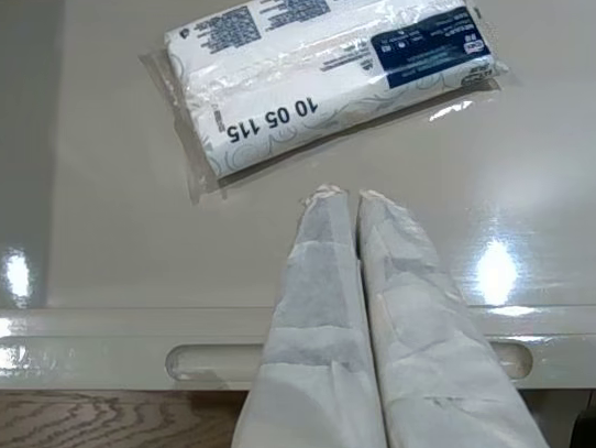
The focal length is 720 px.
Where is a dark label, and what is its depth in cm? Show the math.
Location: (431, 48)
Edges: (380, 63), (477, 28)
Size in the image = sqrt((477 - 380)^2 + (63 - 28)^2) = 103 px
Real size ≈ 6.6 cm
Distance = focal length * real size / size in the image = 720 * 6.6 / 103 = 46.1 cm
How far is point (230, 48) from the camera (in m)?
0.442
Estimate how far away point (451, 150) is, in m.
0.464
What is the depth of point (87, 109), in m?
0.475
